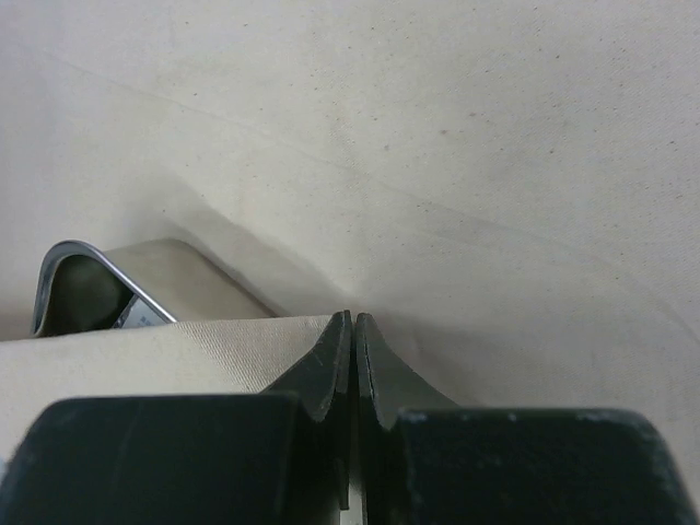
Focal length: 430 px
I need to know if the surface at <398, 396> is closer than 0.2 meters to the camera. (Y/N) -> Y
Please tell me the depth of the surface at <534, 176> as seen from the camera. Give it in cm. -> In this image, the depth of the surface at <534, 176> is roughly 12.6 centimeters.
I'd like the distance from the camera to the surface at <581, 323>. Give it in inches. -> The camera is separated from the surface at <581, 323> by 5.2 inches.
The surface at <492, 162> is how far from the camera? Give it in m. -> From the lens, the surface at <492, 162> is about 0.130 meters away.
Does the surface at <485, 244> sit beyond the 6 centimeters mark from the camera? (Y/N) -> Y
